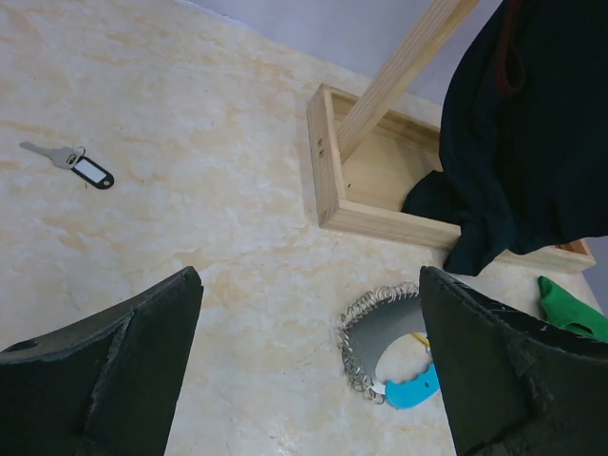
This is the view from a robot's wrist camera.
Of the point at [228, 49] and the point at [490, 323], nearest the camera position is the point at [490, 323].
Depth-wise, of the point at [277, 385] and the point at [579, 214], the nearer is the point at [277, 385].
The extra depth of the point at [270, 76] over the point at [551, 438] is 545 millimeters.
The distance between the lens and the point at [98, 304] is 333 millimeters.
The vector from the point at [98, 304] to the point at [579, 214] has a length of 633 millimeters.
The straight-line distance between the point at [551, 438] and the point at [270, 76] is 628 millimeters.
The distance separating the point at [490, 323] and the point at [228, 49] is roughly 623 millimeters.
